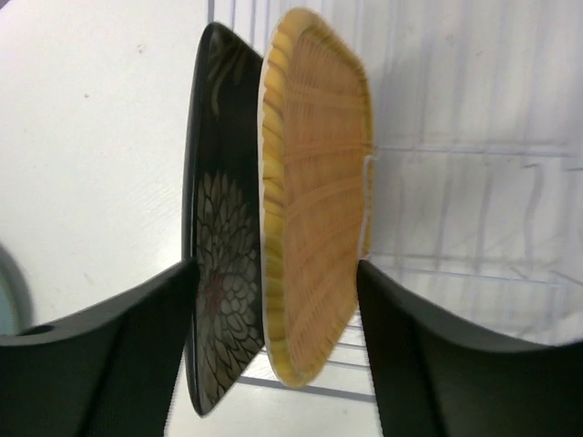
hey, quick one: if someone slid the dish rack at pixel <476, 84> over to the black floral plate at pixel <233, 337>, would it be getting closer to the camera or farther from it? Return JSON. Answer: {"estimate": "closer"}
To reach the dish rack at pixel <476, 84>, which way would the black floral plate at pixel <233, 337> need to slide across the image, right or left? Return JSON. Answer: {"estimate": "right"}
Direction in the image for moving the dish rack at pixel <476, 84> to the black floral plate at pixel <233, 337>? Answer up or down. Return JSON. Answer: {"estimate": "down"}
